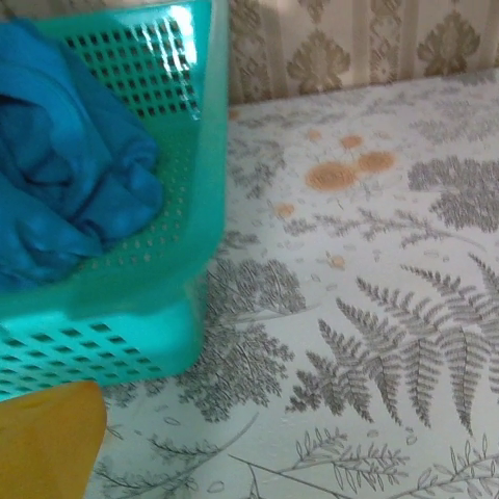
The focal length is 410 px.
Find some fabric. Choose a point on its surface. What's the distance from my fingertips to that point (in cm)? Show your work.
Where the fingertips would meet: pixel (304, 398), depth: about 9.4 cm
Fabric: pixel (58, 182), depth: about 28.6 cm
Forward = object depth - fingertip depth = 28.6 - 9.4 = 19.2 cm
Right of the fingertips: about -17.2 cm
Down from the fingertips: about -8.3 cm
Distance = sqrt(forward^2 + right^2 + down^2) = sqrt(19.2^2 + (-17.2)^2 + (-8.3)^2) = 27.1 cm
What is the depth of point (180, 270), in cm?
12.0
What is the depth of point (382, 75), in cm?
44.6
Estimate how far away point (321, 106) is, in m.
0.413
